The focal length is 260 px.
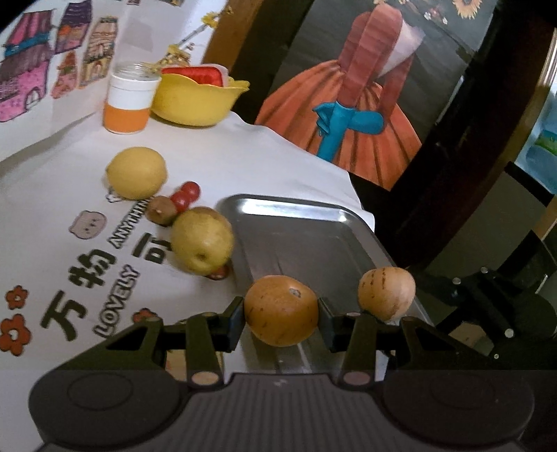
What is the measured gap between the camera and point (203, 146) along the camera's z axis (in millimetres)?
394

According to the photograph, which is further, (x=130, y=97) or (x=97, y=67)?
(x=130, y=97)

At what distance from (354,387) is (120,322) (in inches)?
6.21

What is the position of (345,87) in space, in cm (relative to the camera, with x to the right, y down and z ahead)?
(21.3, -50.8, 71.8)

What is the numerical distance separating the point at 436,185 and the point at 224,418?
3.647ft

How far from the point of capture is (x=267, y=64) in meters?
0.668

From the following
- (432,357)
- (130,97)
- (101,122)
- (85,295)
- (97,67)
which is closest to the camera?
(432,357)

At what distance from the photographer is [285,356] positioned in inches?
7.24

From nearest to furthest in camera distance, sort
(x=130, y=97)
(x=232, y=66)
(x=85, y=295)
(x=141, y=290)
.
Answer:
1. (x=85, y=295)
2. (x=141, y=290)
3. (x=130, y=97)
4. (x=232, y=66)

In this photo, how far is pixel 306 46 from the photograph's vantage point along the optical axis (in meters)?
0.630

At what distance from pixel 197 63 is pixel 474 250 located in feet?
3.140

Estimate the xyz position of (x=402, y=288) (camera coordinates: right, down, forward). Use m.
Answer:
(0.091, 0.034, 0.175)

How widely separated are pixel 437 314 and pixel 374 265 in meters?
0.632

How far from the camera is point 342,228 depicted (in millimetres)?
353

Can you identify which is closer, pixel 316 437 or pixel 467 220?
pixel 316 437

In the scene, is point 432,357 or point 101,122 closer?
point 432,357

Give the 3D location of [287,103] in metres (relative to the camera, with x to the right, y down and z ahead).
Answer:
(0.023, -0.453, 0.759)

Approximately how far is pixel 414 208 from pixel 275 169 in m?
0.814

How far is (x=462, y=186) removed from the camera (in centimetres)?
75.4

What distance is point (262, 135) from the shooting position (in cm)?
54.9

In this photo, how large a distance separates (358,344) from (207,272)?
0.453 feet

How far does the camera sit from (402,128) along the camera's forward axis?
80.8 centimetres

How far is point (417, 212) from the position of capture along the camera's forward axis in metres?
0.988
